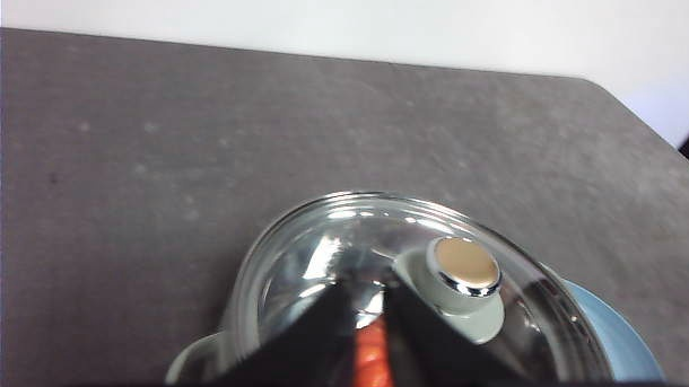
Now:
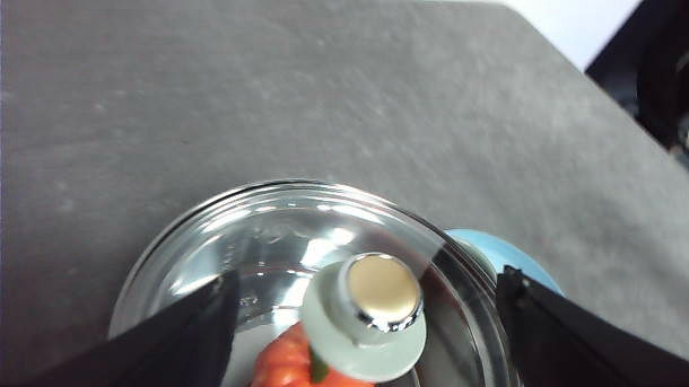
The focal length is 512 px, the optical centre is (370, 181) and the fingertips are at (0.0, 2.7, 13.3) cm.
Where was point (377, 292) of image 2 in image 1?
[460, 265]
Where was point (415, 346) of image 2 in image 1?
[493, 320]
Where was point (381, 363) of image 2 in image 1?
[462, 329]
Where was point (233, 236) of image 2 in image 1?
[333, 235]
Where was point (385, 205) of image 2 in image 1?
[466, 222]
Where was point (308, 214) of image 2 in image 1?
[397, 229]
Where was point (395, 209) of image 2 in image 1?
[475, 225]
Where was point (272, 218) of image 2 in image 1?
[366, 227]
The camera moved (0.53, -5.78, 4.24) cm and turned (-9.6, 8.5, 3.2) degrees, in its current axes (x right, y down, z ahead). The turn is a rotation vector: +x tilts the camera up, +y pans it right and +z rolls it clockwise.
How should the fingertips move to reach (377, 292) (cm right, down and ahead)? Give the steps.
Match in image 1: (460, 265)
Lens distortion: small
Corrected for the turn = (460, 265) rotated by (9.6, -8.5, -3.2) degrees = (384, 175)
Shift in y = 175 - 292 = -117 px
Pixels from centre = 175 - 181 = -6 px
Depth = (focal length * move down - pixels from centre * move ahead) / shift = (512 * (-5.78) - (-6) * 4.24) / (-117) = (-2959.36 - (-25.44)) / (-117) = -2933.92 / (-117) = 25.1 cm
Right of the camera = (x - centre x) * depth / focal length = (377 - 370) * 25.1 / 512 = 0.3 cm
Down from the camera = (y - centre y) * depth / focal length = (292 - 181) * 25.1 / 512 = 5.4 cm
Offset = (right, down, depth) - fingertips = (0.3, 5.4, 25.1) - (0.0, 2.7, 13.3) = (0.3, 2.7, 11.8) cm
Between the fingers? no
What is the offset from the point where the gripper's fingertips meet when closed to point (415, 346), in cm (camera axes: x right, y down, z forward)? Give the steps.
Match in image 1: (493, 320)
Lens distortion: small
Corrected for the turn = (493, 320) rotated by (9.6, -8.5, -3.2) degrees = (417, 224)
Shift in y = 224 - 346 = -122 px
Pixels from centre = 224 - 181 = 43 px
Depth = (focal length * move down - pixels from centre * move ahead) / shift = (512 * (-5.78) - 43 * 4.24) / (-122) = (-2959.36 - 182.32) / (-122) = -3141.68 / (-122) = 25.8 cm
Right of the camera = (x - centre x) * depth / focal length = (415 - 370) * 25.8 / 512 = 2.3 cm
Down from the camera = (y - centre y) * depth / focal length = (346 - 181) * 25.8 / 512 = 8.3 cm
Offset = (right, down, depth) - fingertips = (2.3, 8.3, 25.8) - (0.0, 2.7, 13.3) = (2.3, 5.6, 12.5) cm
Between the fingers? no
